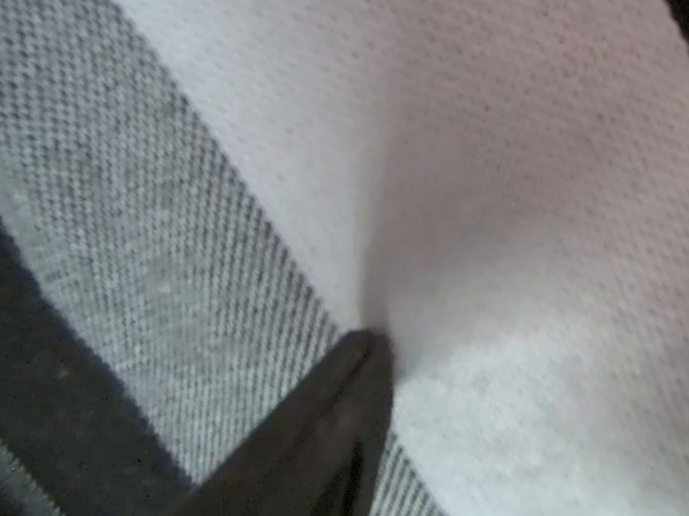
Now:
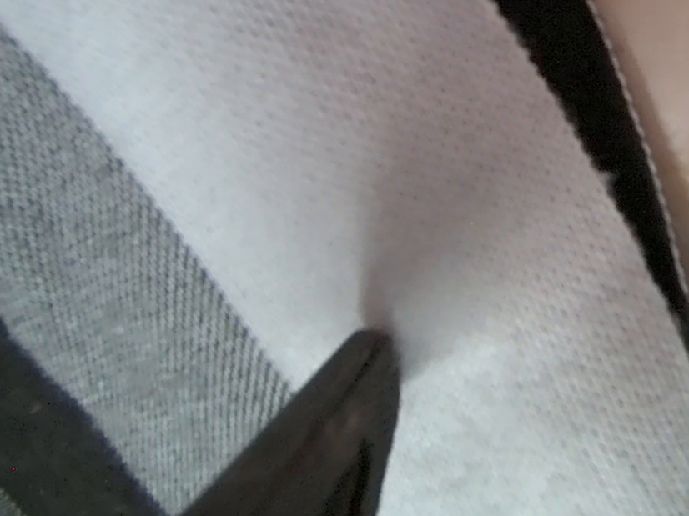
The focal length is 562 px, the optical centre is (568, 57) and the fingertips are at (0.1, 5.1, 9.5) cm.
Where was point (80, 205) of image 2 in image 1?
[134, 149]
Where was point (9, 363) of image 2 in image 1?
[37, 323]
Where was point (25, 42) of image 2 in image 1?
out of view
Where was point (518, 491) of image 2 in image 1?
[603, 491]
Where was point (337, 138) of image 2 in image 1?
[444, 74]
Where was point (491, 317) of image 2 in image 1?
[589, 295]
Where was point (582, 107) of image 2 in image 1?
out of view
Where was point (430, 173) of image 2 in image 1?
[543, 121]
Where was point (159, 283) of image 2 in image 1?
[217, 238]
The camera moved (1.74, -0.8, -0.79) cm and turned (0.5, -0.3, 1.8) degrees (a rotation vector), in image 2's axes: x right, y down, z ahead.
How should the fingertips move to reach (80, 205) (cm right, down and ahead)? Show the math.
In image 1: (134, 149)
Lens distortion: small
With the camera's turn undone = (134, 149) rotated by (-0.5, 0.3, -1.8) degrees = (141, 167)
Shift in x = 141 - 80 = 61 px
Pixels from centre = 141 - 568 = -427 px
Depth = (focal length × move right - pixels from centre × move ahead) / shift = (562 × 1.74 - (-427) × (-0.79)) / 61 = (977.88 - 337.33) / 61 = 640.55 / 61 = 10.5 cm
Right of the camera ≈ -9.2 cm
Down from the camera ≈ 2.6 cm
Offset = (right, down, depth) - fingertips = (-9.2, 2.6, 10.5) - (0.1, 5.1, 9.5) = (-9.3, -2.5, 1.0) cm
Is that point where the fingertips would close? no
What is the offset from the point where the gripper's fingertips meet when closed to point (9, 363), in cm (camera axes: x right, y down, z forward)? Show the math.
In image 1: (37, 323)
Lens distortion: small
With the camera's turn undone = (37, 323) rotated by (-0.5, 0.3, -1.8) degrees = (49, 344)
Shift in x = 49 - 9 = 40 px
Pixels from centre = 49 - 568 = -519 px
Depth = (focal length × move right - pixels from centre × move ahead) / shift = (562 × 1.74 - (-519) × (-0.79)) / 40 = (977.88 - 410.01) / 40 = 567.87 / 40 = 14.2 cm
Right of the camera ≈ -14.2 cm
Down from the camera ≈ 7.2 cm
Offset = (right, down, depth) - fingertips = (-14.2, 7.2, 14.2) - (0.1, 5.1, 9.5) = (-14.3, 2.1, 4.7) cm
Is that point where the fingertips would close? no
